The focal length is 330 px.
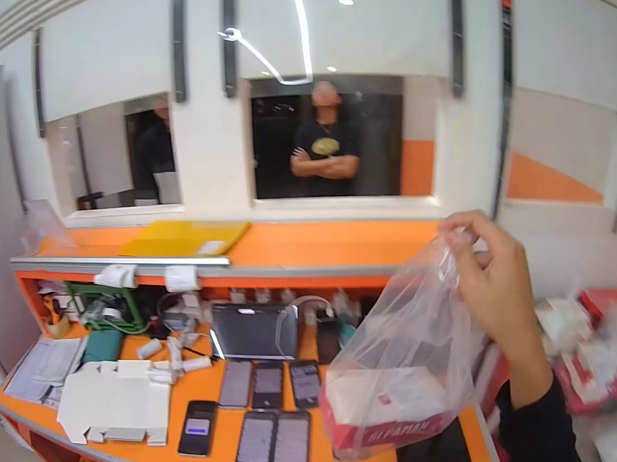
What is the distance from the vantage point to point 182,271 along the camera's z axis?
2.485 ft

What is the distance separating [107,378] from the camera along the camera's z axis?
0.762 m

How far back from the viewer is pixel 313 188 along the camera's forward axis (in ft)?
7.534

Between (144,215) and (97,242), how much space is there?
0.691 ft

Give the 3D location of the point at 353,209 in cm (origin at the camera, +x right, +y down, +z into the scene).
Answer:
(13.0, -6.4, 95.9)

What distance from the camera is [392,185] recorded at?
2.627 m

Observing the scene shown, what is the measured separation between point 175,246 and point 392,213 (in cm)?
61.3

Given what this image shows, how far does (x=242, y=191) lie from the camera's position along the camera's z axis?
38.24 inches

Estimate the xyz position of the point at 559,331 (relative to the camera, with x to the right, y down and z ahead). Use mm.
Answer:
(676, 271, 683)

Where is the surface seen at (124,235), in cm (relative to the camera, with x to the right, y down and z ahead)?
(-55.7, 0.9, 90.1)

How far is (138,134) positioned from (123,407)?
1183mm

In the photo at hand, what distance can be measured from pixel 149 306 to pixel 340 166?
53.23 inches

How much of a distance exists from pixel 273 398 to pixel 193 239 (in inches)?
18.55

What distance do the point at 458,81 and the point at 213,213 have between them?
2.723 feet

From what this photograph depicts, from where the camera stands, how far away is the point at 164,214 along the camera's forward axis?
40.53 inches

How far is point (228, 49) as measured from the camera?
33.06 inches

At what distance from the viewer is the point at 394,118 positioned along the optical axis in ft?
8.004

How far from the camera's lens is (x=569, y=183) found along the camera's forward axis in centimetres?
118.2
